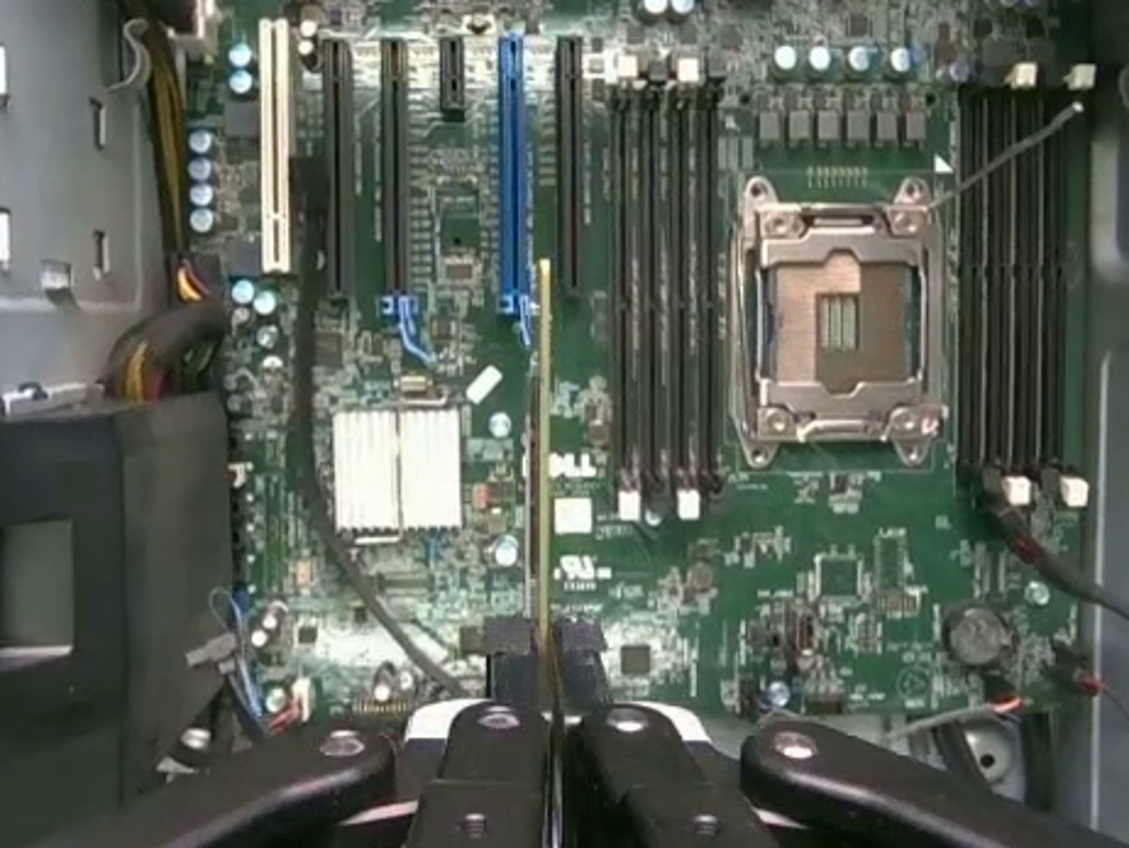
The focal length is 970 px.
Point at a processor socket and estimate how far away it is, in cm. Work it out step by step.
Position in the image: (836, 284)
Edge pixels: (835, 207), (839, 442)
Size in the image = √((839 − 835)² + (442 − 207)²) = 235 px
Real size ≈ 8.3 cm
Distance from the camera = focal length × real size / size in the image = 970 × 8.3 / 235 = 34.3 cm
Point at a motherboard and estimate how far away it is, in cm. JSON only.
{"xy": [734, 123], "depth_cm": 34.3}
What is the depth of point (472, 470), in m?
0.347
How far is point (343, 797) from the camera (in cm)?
9.3
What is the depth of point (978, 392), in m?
0.343
